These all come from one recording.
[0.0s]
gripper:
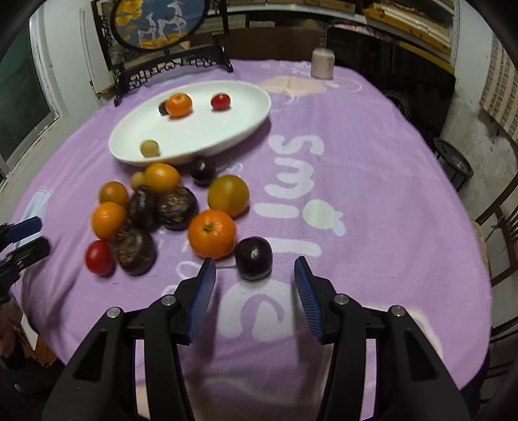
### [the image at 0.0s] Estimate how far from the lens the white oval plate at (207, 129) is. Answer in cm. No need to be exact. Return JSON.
{"answer_cm": 26}

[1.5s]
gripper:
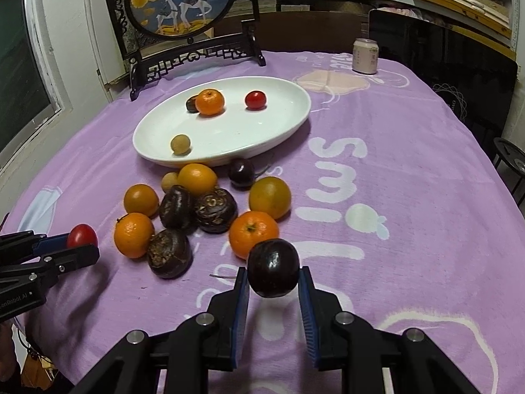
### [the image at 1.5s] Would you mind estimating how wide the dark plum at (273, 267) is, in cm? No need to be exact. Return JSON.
{"answer_cm": 3}

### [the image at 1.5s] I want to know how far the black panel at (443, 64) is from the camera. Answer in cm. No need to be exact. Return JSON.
{"answer_cm": 156}

